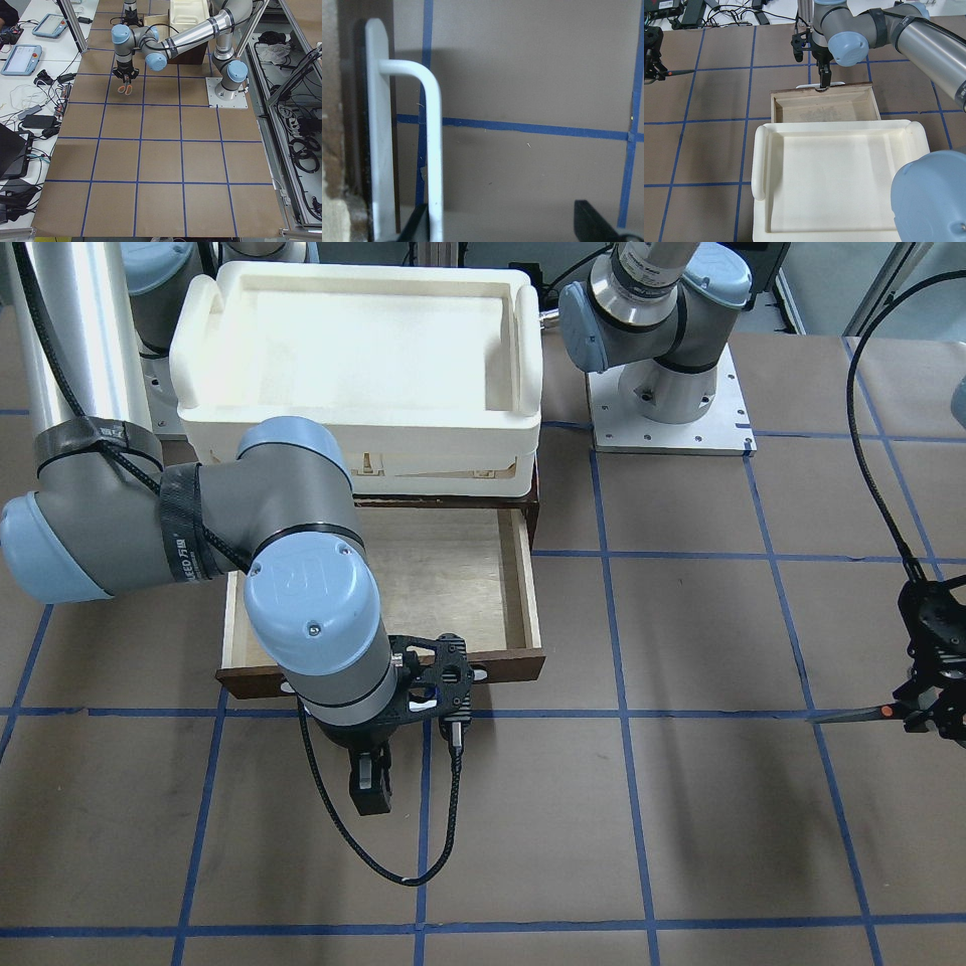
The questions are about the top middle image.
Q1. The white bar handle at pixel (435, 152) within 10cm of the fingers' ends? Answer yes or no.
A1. yes

